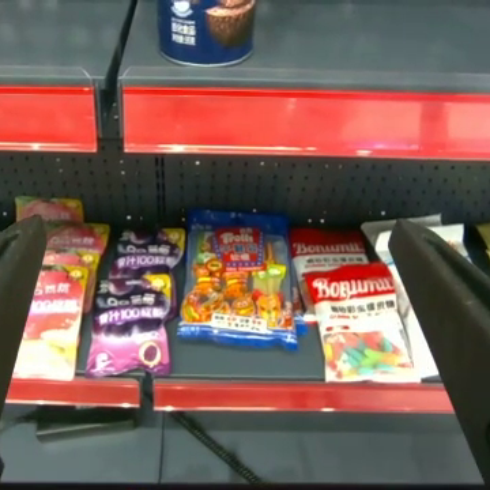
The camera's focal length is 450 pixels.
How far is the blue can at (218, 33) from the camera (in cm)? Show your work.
Actual size ~ 5.9 cm
Edges: (159, 33), (252, 33)
Size in pixels = 252 - 159 = 93 px
Depth = focal length * actual size / size in pixels = 450 * 5.9 / 93 = 28.5 cm
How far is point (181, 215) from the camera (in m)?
0.716
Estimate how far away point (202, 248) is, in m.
0.643
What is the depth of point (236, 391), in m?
0.549
